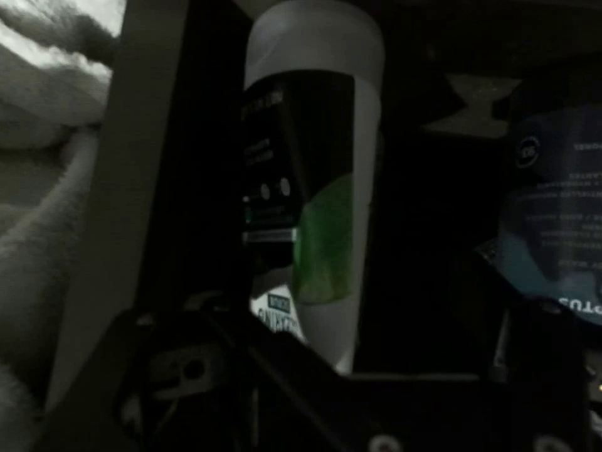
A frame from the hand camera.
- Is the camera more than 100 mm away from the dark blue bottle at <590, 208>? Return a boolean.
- true
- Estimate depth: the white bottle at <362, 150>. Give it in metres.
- Estimated at 0.132 m.
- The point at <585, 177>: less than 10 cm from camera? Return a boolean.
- false
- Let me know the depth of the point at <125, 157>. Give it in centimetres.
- It's roughly 12.7 cm from the lens.
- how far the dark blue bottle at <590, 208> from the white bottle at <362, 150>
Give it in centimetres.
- I get 7.1 cm.
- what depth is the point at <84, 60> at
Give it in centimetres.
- 15.0 cm.
